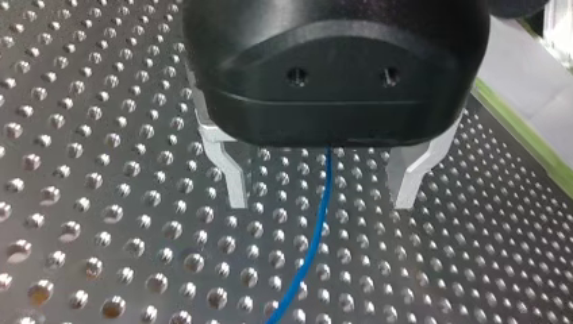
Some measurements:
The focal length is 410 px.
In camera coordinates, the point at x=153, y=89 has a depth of 25.4 cm.
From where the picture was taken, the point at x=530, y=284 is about 30.6 cm away.
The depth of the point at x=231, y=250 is 21.2 cm.
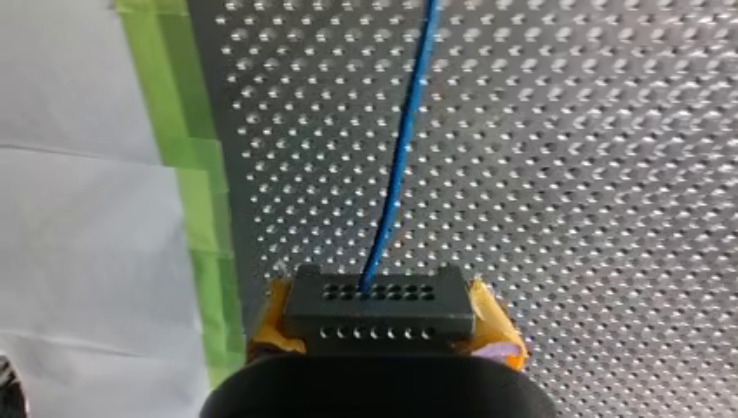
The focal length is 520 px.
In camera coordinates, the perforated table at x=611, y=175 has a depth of 39.5 cm.
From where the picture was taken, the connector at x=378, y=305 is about 11.4 cm away.
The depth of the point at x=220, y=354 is 54.3 cm.
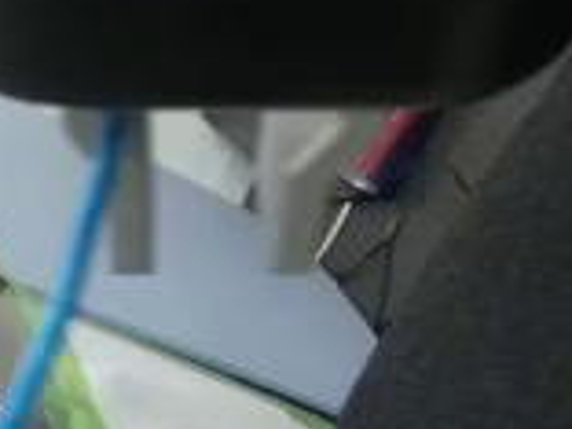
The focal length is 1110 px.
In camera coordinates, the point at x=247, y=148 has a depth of 164.4 cm.
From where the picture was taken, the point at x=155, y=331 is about 93.3 cm away.
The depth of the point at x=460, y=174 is 127.4 cm.
